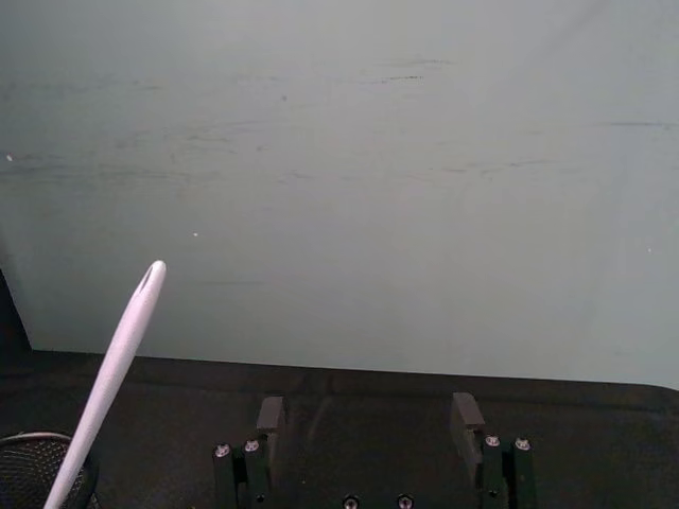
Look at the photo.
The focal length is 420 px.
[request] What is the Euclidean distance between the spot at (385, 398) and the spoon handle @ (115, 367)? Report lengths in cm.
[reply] approximately 23.7 centimeters
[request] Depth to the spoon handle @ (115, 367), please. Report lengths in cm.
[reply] approximately 18.0 centimeters
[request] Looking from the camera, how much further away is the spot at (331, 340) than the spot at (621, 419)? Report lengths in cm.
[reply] approximately 43.4 centimeters
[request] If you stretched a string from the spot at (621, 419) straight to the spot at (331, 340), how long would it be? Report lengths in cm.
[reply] approximately 49.4 centimeters
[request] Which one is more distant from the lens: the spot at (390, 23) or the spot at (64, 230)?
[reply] the spot at (64, 230)
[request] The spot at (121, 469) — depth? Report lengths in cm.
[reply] approximately 31.5 centimeters
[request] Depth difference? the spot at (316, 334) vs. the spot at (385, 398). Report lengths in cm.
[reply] approximately 40.0 centimeters
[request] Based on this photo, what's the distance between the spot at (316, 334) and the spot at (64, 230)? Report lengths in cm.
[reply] approximately 50.2 centimeters
